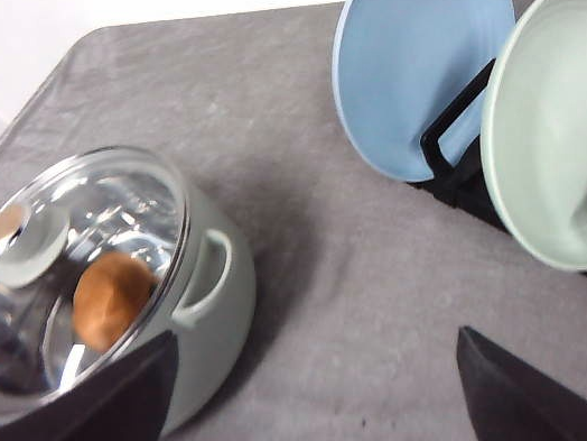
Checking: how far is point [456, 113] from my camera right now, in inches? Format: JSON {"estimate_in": 17.2}
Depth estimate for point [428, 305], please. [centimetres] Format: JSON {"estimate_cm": 42.4}
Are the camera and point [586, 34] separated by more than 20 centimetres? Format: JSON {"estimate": true}
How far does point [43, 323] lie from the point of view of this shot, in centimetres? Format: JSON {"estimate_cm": 51.7}
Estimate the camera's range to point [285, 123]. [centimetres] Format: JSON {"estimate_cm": 62.9}
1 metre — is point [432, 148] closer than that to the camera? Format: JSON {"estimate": true}
